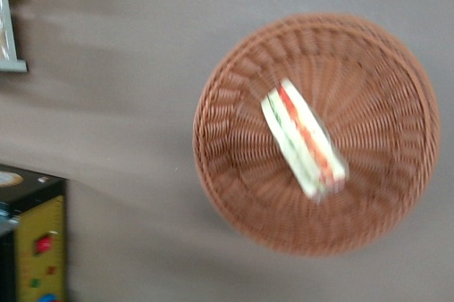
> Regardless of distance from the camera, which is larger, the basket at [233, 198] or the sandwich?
The basket
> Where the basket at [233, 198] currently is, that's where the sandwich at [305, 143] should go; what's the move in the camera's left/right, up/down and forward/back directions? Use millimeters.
Left 83 mm; down 58 mm; forward 100 mm
